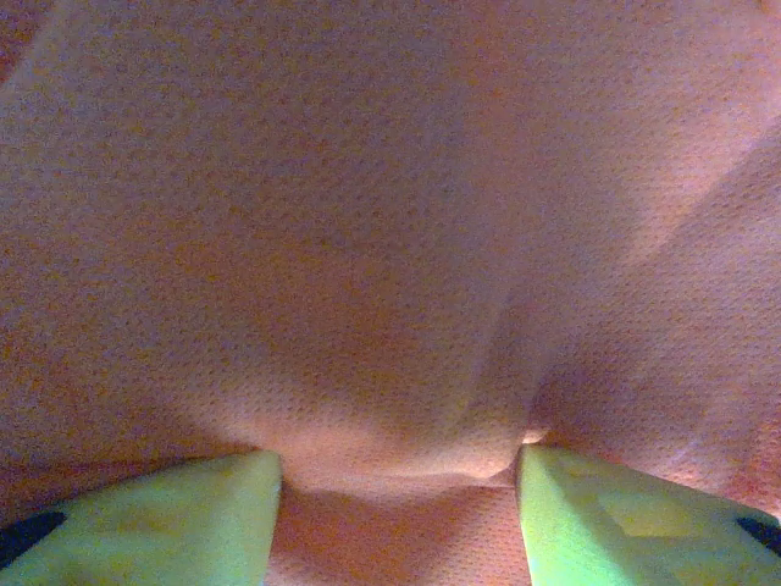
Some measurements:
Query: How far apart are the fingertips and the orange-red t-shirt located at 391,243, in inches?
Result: about 1.8in
